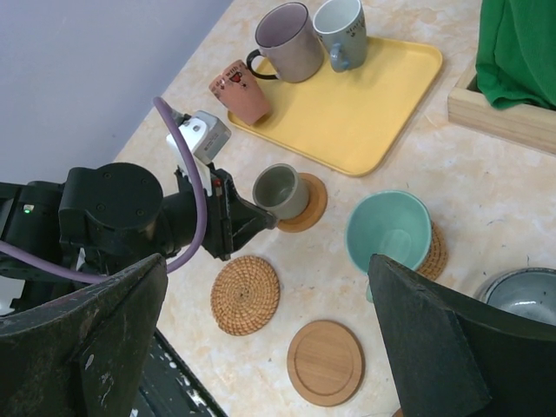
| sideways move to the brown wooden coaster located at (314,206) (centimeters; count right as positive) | +5 |
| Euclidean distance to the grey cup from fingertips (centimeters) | 29 |
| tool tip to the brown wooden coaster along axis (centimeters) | 22 |
